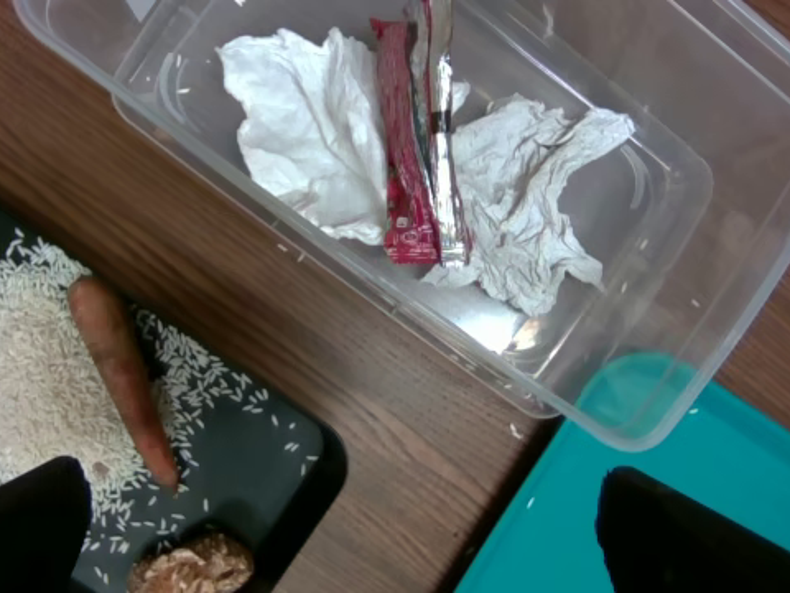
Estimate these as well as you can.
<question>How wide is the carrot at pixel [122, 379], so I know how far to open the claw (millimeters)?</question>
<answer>I'd put it at 22 millimeters.</answer>
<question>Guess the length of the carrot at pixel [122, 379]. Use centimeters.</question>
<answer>close to 12.0 centimeters</answer>
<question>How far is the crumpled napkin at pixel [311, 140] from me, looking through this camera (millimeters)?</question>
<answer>Maybe 291 millimeters.</answer>
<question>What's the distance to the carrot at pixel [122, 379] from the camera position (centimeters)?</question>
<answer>The depth is 27.8 centimeters.</answer>
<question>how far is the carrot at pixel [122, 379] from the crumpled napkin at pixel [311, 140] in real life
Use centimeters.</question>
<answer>Close to 16.2 centimeters.</answer>
